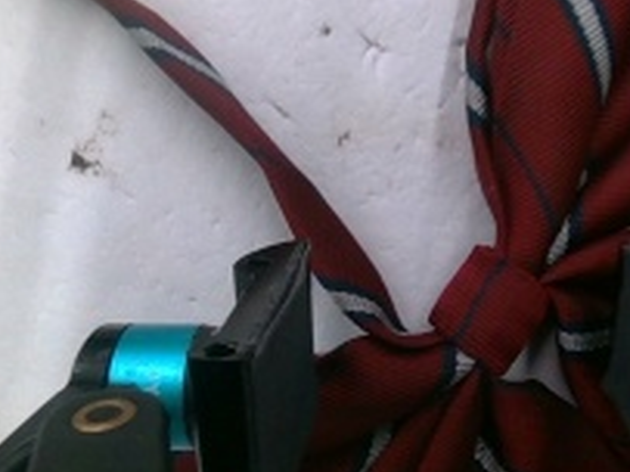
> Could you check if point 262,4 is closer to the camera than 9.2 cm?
no
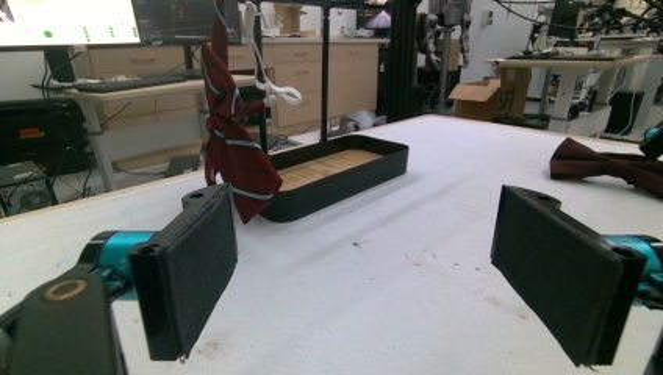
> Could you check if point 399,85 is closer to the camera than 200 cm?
yes
